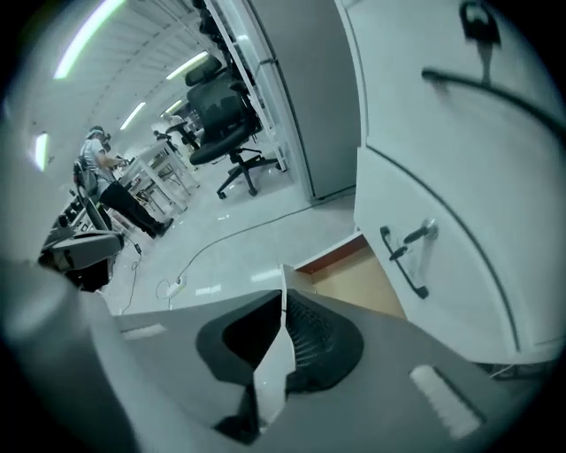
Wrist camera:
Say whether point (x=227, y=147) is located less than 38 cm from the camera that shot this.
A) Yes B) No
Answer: B
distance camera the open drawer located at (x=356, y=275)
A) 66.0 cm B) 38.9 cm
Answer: B
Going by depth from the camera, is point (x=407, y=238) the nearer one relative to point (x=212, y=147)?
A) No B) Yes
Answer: B
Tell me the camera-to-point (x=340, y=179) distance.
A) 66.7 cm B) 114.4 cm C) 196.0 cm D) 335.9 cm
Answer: A
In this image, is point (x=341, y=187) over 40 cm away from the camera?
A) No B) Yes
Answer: B
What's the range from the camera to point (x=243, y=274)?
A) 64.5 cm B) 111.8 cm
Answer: A
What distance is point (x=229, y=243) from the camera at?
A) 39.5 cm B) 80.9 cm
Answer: B
